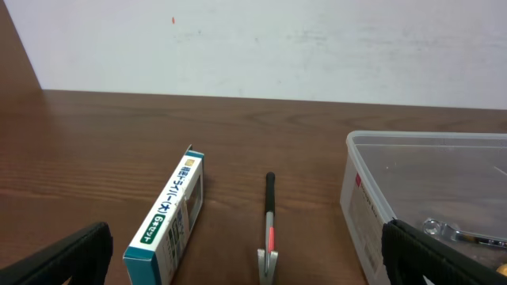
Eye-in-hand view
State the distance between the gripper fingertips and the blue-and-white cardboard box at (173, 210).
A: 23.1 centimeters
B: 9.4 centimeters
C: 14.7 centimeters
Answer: C
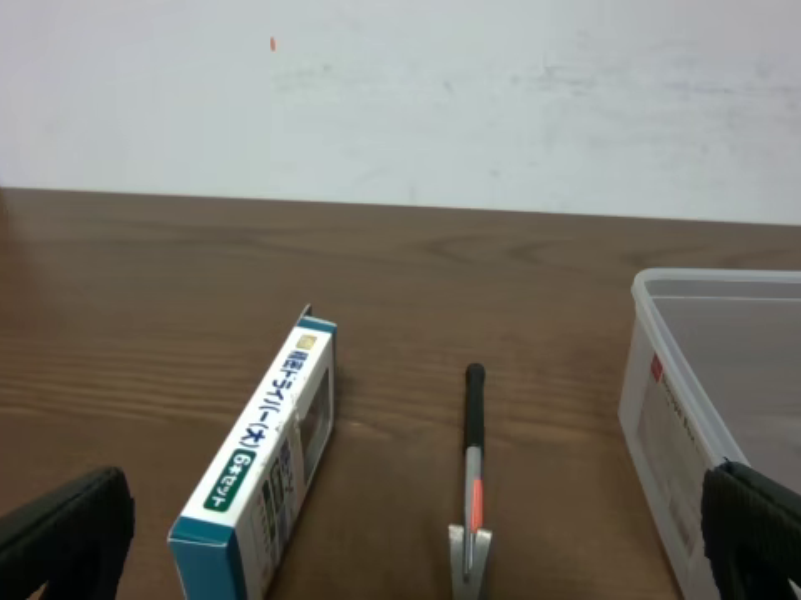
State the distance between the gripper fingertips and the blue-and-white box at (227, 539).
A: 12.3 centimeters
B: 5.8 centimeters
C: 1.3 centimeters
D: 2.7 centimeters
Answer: A
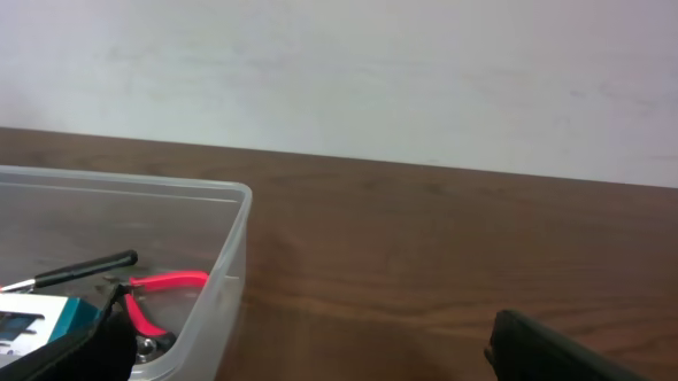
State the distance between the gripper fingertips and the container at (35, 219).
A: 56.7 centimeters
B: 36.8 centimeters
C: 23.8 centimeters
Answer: B
